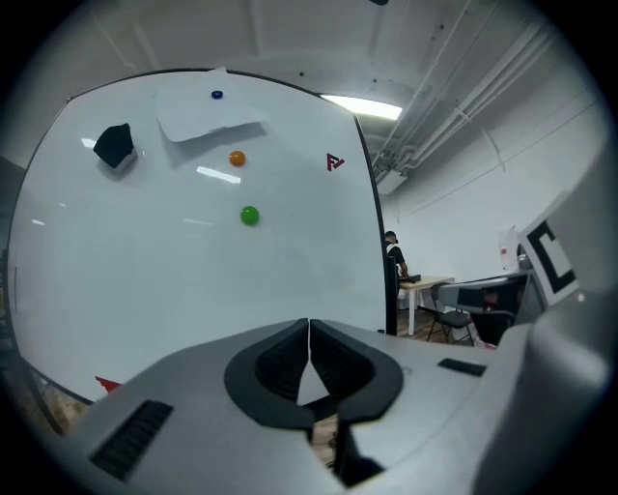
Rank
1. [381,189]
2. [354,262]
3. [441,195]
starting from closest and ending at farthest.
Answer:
1. [354,262]
2. [441,195]
3. [381,189]

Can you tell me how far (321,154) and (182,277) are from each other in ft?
1.30

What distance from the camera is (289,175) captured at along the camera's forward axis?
0.939 ft

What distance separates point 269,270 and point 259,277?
2.2cm

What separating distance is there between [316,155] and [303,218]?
0.594ft

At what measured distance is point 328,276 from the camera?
11.46 inches

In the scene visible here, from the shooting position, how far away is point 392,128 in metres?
2.03

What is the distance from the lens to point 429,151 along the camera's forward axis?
192.3 cm

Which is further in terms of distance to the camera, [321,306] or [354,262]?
[354,262]

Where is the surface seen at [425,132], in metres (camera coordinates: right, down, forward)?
(2.340, -2.299, 2.009)

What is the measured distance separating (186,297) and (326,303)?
24.7cm

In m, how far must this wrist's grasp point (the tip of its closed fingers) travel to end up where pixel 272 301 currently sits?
0.15

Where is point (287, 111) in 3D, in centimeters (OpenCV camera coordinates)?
(-6.0, -37.2, 31.3)

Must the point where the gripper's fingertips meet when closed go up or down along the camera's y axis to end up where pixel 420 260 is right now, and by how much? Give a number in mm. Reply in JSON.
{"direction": "down", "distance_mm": 262}

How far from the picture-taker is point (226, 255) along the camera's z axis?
0.21 m

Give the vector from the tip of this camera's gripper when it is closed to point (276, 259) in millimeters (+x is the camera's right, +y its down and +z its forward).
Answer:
(-65, -31, 140)

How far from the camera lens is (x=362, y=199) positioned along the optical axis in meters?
0.38

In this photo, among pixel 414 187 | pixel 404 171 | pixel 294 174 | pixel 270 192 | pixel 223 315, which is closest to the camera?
pixel 223 315

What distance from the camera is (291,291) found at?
0.827 ft

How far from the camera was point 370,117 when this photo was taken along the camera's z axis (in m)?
1.99

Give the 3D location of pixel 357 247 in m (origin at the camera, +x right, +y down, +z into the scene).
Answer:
(0.116, 0.000, 0.338)

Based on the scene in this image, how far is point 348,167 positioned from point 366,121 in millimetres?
2851

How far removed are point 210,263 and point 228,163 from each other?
0.19 metres

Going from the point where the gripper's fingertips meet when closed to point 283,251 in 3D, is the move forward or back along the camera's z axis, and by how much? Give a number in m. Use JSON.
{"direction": "forward", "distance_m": 0.147}

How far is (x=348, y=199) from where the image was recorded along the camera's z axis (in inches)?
13.75

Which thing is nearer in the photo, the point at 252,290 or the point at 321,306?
the point at 252,290

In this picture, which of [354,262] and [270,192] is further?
[354,262]
